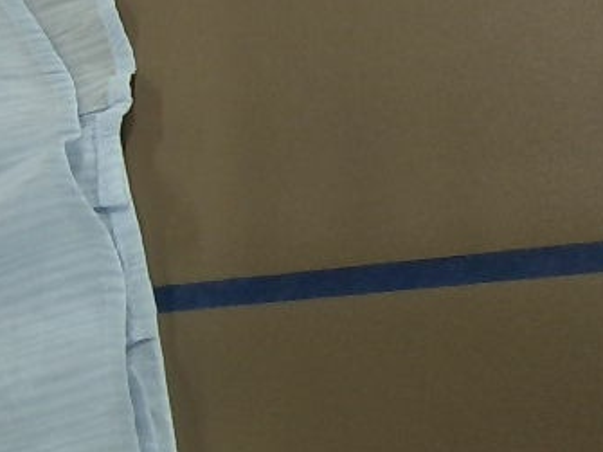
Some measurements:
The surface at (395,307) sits 0.27 meters from the camera.
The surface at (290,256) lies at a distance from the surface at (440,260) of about 0.05 meters.
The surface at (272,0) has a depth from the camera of 0.33 meters.
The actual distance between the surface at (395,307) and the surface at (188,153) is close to 0.10 meters.
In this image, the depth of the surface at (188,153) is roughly 0.32 meters.
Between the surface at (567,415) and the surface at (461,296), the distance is 0.05 meters.
